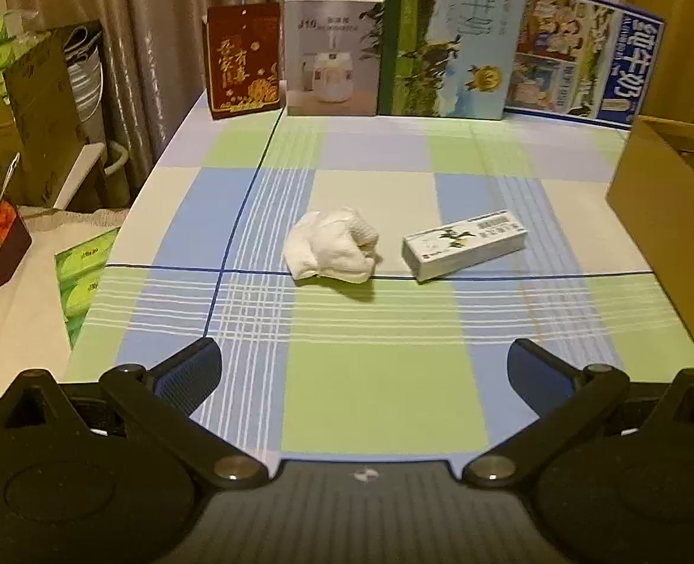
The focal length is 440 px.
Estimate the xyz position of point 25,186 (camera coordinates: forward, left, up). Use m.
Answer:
(0.862, 0.806, 0.212)

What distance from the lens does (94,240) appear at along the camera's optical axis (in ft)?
2.23

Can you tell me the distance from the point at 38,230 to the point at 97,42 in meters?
0.76

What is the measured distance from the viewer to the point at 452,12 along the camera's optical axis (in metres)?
0.50

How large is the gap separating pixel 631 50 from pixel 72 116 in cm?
144.2

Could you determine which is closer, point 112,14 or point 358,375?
point 358,375

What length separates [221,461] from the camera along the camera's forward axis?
0.07 m

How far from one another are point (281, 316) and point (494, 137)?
426 millimetres

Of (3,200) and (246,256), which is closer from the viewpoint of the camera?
(246,256)

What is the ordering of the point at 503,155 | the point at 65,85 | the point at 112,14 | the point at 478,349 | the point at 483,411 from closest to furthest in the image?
1. the point at 483,411
2. the point at 478,349
3. the point at 503,155
4. the point at 65,85
5. the point at 112,14

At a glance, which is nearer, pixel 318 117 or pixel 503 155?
pixel 503 155

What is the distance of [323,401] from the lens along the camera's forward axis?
32.0 centimetres

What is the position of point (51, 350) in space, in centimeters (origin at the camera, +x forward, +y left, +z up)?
(62.5, 50.6, -12.9)

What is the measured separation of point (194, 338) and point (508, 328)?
0.885ft

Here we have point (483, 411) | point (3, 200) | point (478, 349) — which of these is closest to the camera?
point (483, 411)

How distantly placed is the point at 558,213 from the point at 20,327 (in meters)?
0.90

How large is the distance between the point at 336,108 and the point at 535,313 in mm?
412

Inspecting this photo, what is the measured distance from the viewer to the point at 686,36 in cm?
58.9

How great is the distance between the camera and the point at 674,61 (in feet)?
2.08

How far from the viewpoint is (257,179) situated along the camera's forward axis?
50.6cm

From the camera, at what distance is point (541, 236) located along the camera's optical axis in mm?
450

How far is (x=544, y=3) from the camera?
1.686 feet

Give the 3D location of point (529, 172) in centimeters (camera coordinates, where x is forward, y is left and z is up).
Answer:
(53.8, -24.3, 14.2)
